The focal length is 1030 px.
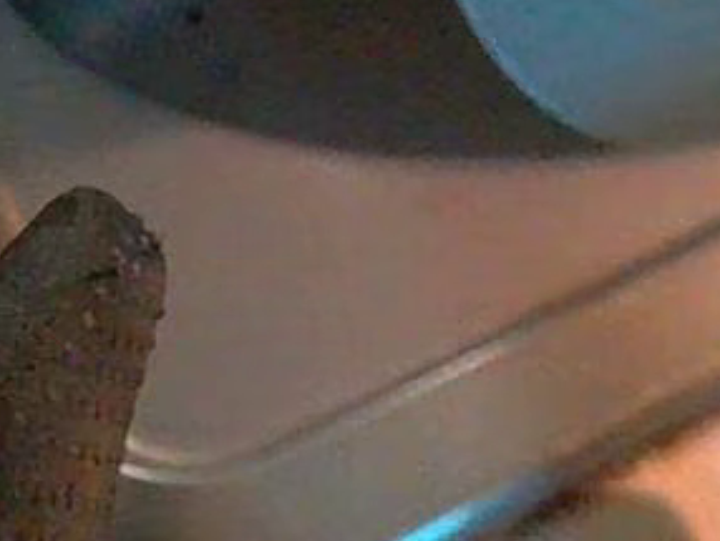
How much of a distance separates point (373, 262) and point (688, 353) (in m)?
0.045

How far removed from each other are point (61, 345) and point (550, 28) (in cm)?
22.7

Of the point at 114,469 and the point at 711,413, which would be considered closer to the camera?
the point at 114,469

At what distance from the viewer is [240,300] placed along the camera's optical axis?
145 millimetres

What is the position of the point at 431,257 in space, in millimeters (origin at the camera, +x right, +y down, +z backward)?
(10, -2, -150)

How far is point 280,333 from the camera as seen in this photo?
14.1cm

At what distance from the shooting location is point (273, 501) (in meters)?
0.127

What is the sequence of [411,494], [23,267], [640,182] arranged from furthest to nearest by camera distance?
[640,182] → [411,494] → [23,267]

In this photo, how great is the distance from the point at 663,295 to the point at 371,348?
0.042 m

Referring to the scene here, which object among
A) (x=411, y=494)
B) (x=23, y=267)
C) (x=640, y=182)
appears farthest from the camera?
(x=640, y=182)

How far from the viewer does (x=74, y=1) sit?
40.4cm

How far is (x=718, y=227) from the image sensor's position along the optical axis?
152 mm

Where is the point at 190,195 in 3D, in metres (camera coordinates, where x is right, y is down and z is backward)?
(-0.026, -0.012, -0.159)

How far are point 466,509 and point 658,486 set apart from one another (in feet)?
0.083

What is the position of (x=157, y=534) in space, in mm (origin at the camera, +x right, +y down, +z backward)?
(-24, 31, -124)

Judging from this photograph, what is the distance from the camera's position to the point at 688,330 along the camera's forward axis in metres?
0.141

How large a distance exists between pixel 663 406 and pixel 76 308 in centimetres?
8.3

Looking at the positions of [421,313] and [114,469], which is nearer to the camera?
[114,469]

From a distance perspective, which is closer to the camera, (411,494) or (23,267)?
(23,267)

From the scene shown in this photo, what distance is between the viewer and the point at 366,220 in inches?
6.08

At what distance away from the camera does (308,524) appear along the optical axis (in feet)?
0.410

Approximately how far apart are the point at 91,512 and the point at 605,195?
0.100 metres

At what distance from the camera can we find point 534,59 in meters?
0.277
